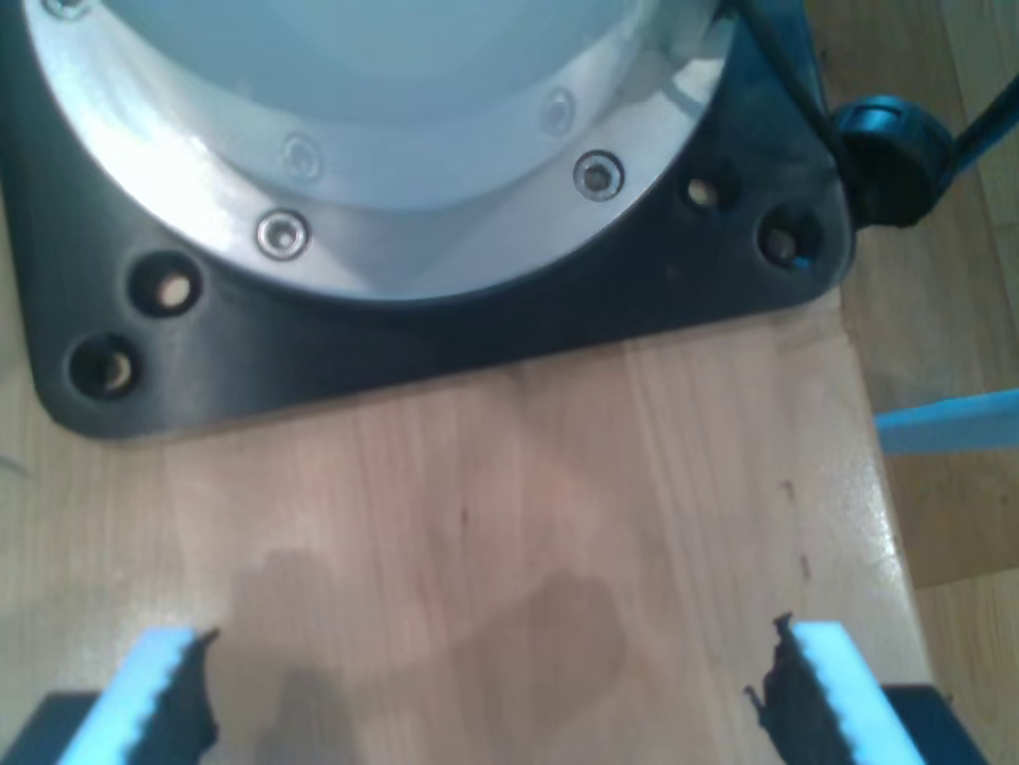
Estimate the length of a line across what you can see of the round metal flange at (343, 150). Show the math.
True size ≈ 9.5 cm
Opposite edges: (88, 150), (680, 150)
Apparent size = 680 - 88 = 592 px
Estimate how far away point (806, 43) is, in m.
0.174
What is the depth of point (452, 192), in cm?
12.3
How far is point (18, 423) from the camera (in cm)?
17.0
